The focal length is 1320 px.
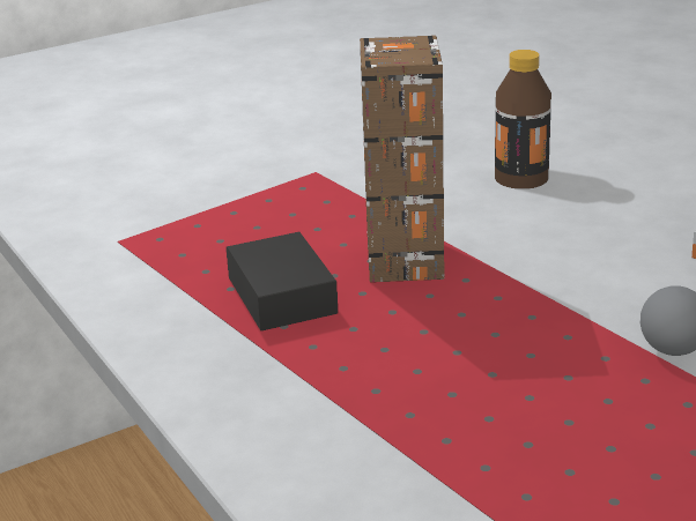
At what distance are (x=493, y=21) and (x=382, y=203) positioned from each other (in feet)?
2.45

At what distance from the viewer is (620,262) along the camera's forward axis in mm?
1213

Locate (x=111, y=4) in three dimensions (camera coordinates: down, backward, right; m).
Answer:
(-0.356, -1.823, -0.328)

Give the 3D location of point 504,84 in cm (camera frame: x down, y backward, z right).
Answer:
(-17.8, -132.4, 15.8)

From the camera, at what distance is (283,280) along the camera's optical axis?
44.87 inches

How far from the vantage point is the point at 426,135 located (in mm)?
1128

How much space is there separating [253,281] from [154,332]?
0.10 metres

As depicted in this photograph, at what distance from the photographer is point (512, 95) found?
1315 millimetres

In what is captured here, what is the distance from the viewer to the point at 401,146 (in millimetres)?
1133

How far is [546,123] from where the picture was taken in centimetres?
133.2

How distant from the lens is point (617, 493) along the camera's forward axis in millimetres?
924

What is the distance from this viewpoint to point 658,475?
0.94m

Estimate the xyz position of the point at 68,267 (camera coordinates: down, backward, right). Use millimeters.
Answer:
(6, -1249, -264)

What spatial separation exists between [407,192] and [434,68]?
117 mm

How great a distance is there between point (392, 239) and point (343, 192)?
201mm

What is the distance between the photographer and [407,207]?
1161 mm

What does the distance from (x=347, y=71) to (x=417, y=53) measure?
0.57 metres
